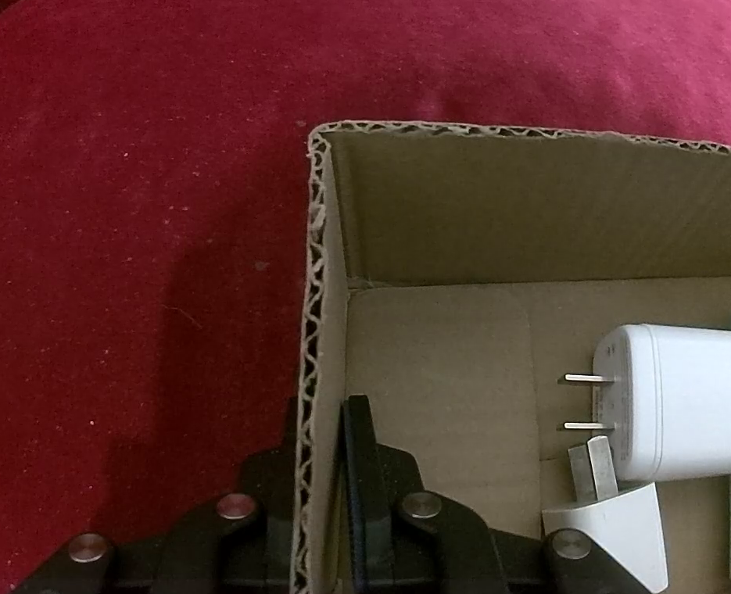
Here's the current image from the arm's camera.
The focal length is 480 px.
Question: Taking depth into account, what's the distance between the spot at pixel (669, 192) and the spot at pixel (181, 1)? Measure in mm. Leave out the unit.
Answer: 268

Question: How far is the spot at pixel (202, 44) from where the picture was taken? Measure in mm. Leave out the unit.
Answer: 208

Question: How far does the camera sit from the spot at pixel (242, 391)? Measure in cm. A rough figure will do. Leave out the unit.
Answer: 14

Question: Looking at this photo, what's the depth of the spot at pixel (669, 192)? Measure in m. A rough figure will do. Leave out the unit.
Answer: 0.11

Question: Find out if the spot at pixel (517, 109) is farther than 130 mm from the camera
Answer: yes

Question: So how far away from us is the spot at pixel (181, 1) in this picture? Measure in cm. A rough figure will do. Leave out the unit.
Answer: 23

